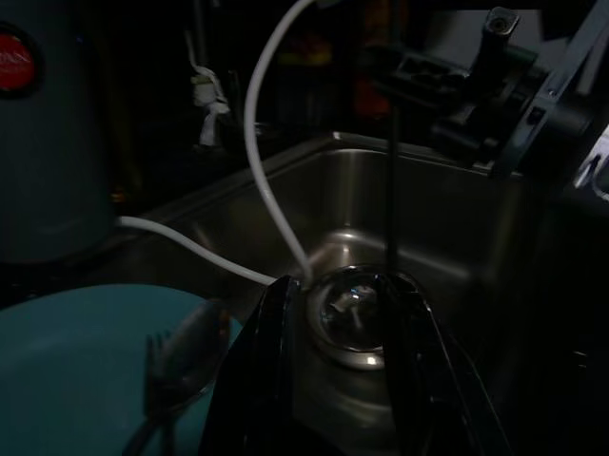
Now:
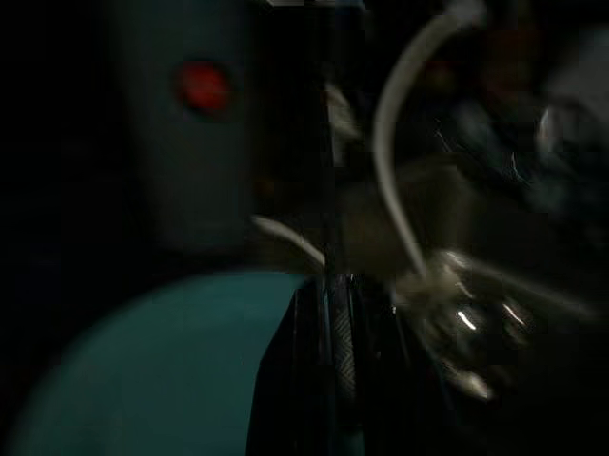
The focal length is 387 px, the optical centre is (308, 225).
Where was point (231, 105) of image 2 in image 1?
[40, 84]
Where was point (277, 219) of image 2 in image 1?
[137, 214]
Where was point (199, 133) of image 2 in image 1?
out of view
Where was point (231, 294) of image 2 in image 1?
[60, 314]
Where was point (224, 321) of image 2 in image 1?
[50, 348]
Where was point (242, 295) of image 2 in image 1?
[74, 313]
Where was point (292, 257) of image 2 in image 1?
[159, 255]
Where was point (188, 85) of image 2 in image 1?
out of view
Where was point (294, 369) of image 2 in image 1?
on the gripper
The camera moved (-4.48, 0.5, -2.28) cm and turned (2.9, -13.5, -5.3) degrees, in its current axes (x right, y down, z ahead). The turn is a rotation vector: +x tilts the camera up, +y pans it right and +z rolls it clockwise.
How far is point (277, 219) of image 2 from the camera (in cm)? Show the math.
Same point in image 1: (137, 214)
Lens distortion: small
With the camera's turn undone = (137, 214) rotated by (-2.9, 13.5, 5.3) degrees = (238, 223)
Shift in x = 238 - 277 = -39 px
Pixels from centre = 238 - 308 = -70 px
Depth = (focal length · move right - pixels from centre · move ahead) / shift = (387 · (-4.48) - (-70) · (-2.28)) / (-39) = (-1733.76 - 159.6) / (-39) = -1893.36 / (-39) = 48.5 cm
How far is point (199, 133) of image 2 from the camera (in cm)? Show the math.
Same point in image 1: out of view, so can't triangulate
Estimated depth ≈ 33.3 cm
